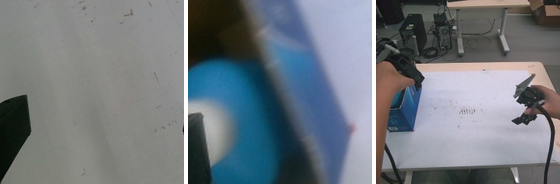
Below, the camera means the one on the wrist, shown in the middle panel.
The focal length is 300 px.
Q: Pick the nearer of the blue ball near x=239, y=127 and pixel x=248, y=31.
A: the blue ball near x=239, y=127
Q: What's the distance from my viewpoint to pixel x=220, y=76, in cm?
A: 18.2 centimeters
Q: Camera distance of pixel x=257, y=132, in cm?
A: 17.9 centimeters
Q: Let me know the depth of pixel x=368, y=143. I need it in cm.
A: 31.5 centimeters
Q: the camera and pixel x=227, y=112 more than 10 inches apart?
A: nope
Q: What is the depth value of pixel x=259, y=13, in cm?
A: 16.3 centimeters
